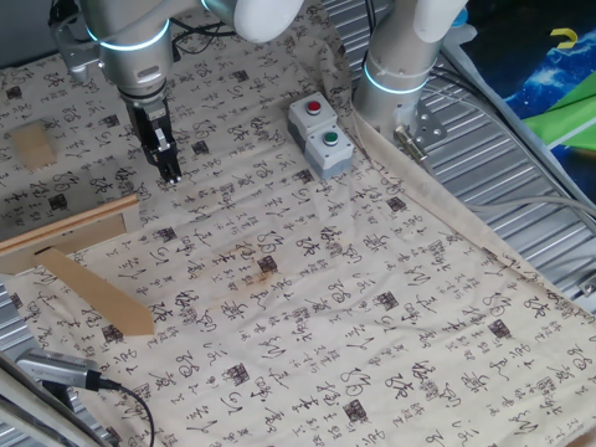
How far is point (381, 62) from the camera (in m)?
1.041
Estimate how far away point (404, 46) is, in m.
0.986
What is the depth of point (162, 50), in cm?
71.6
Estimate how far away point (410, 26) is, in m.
0.947
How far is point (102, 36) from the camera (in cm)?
67.0
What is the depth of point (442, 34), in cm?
97.9
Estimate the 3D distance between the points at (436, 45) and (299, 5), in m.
0.436
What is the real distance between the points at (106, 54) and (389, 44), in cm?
52.8
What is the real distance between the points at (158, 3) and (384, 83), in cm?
54.9
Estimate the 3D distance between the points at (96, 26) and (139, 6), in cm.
6.2
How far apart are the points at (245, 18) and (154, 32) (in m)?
0.125
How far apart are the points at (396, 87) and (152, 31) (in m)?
0.555
